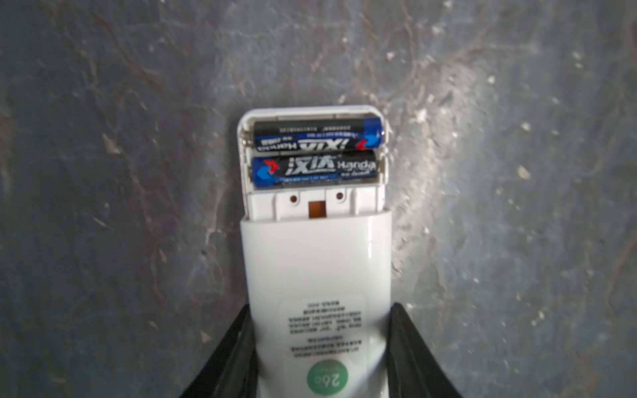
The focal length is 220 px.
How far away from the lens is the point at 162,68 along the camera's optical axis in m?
0.084

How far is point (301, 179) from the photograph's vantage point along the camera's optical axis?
77 millimetres

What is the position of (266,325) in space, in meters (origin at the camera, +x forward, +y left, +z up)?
(0.080, 0.020, -0.045)

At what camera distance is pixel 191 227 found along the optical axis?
9.6 cm

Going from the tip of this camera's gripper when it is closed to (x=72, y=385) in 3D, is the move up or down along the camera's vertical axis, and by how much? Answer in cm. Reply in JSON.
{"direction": "down", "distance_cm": 3.6}

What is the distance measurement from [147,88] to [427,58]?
11.0 centimetres

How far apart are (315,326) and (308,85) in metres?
0.085

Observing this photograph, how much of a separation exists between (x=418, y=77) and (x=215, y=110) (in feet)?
0.270

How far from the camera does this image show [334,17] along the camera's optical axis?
0.278ft

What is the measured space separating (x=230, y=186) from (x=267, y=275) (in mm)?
39

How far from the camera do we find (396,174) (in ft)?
0.319

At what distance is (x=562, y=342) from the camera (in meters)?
0.121

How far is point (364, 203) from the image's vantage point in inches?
3.10

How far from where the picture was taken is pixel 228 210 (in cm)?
9.6

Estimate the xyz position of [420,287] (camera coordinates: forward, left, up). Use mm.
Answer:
(109, -48, -43)

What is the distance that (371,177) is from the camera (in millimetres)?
81

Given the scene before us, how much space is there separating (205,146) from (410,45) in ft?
0.296

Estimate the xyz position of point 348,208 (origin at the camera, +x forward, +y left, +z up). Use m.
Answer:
(0.078, -0.009, -0.005)

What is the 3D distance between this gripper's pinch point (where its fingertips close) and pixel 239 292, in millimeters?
40

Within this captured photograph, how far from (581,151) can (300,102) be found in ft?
0.421

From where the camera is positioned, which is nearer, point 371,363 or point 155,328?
point 371,363

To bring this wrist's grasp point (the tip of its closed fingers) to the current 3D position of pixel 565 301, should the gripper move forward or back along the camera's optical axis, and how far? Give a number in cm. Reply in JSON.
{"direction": "forward", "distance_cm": 2.2}

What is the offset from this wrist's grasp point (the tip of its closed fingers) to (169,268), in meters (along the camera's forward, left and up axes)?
(0.005, 0.068, 0.019)

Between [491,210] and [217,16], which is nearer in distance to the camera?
[217,16]

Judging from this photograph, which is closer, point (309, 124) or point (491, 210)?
point (309, 124)
